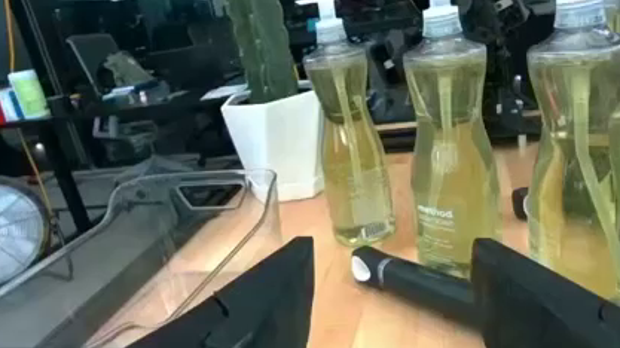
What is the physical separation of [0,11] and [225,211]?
3965 millimetres

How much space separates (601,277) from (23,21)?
4372 millimetres

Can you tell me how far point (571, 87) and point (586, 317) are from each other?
21.4 centimetres

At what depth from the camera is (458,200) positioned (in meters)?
0.36

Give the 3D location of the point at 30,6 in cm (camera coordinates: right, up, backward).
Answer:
(-209.1, 125.9, -379.1)

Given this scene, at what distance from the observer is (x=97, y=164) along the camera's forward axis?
347.5 centimetres

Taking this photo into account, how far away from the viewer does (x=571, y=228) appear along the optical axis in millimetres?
267

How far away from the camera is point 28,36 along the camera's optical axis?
3.81 m

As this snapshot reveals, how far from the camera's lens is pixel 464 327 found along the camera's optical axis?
0.35 metres

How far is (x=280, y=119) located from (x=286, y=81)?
6.1 centimetres

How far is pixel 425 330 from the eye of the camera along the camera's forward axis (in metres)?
0.36

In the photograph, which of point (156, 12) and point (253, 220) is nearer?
point (253, 220)

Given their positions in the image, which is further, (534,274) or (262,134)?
(262,134)

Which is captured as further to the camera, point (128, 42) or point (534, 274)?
point (128, 42)

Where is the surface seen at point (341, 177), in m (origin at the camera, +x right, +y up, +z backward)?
(0.031, -0.004, -0.461)

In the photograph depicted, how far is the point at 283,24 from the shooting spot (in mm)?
641

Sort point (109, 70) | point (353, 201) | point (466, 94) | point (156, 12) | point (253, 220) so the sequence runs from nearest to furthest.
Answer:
1. point (466, 94)
2. point (353, 201)
3. point (253, 220)
4. point (109, 70)
5. point (156, 12)

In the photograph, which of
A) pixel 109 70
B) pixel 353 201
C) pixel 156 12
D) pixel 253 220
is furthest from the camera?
pixel 156 12

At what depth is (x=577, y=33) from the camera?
0.25 meters

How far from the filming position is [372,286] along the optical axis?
1.378ft

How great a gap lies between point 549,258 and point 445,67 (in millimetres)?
143

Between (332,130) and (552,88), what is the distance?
228 millimetres

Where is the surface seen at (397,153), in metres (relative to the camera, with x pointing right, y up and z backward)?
(0.142, 0.032, -0.764)
